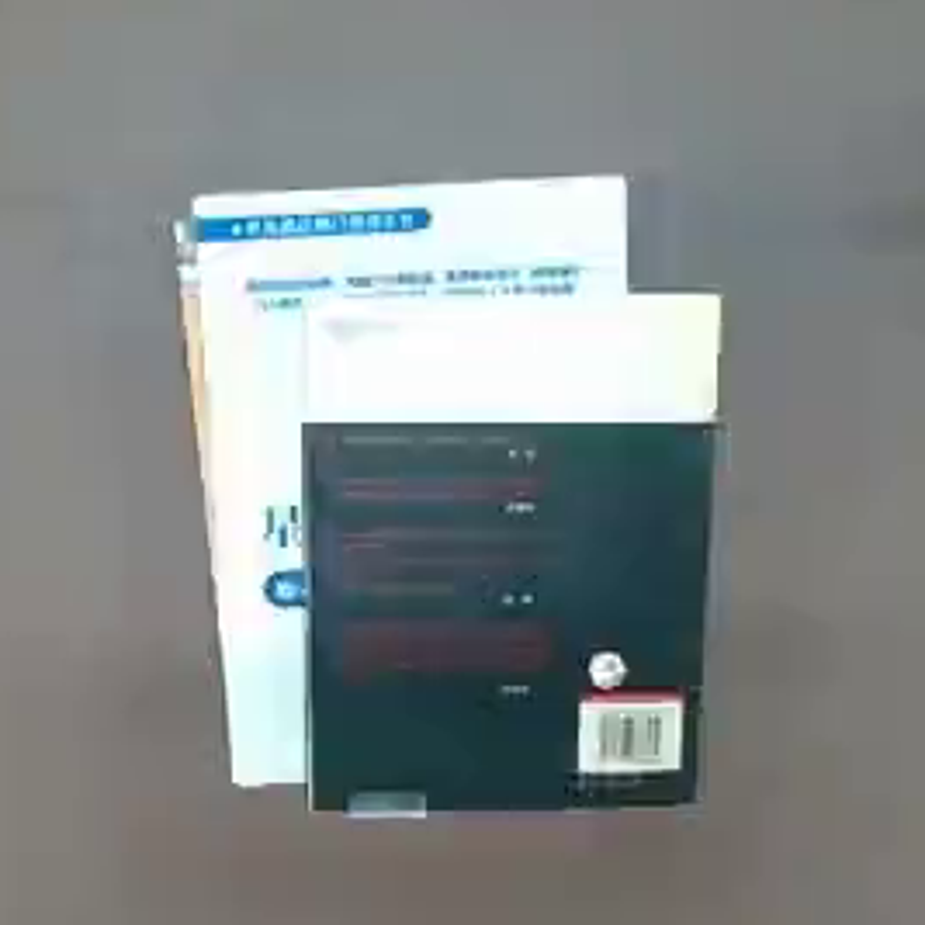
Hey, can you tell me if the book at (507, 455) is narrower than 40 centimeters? Yes
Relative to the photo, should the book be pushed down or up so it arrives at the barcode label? Down
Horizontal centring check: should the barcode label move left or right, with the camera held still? Left
